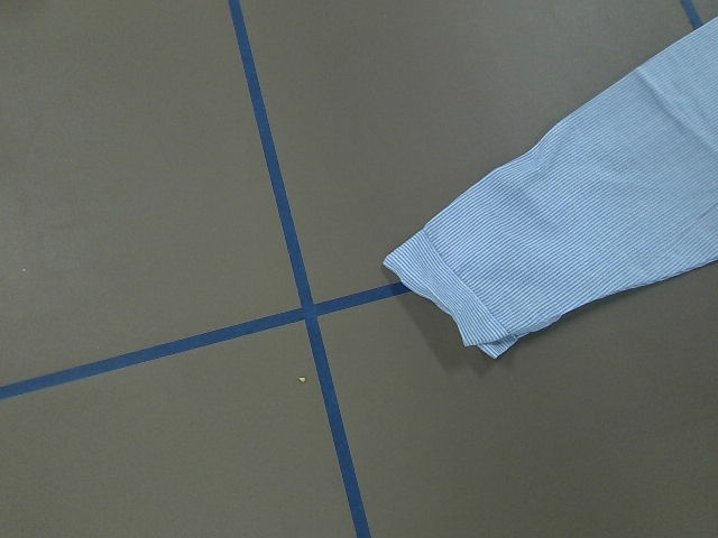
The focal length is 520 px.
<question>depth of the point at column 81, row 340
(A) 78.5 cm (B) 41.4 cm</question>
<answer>B</answer>
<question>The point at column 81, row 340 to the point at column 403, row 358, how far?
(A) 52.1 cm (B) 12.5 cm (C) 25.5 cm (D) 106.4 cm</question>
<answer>C</answer>
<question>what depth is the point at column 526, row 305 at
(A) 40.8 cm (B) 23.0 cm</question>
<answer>A</answer>
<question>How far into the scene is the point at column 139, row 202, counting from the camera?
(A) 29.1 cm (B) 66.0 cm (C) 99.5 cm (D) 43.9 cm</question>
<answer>D</answer>
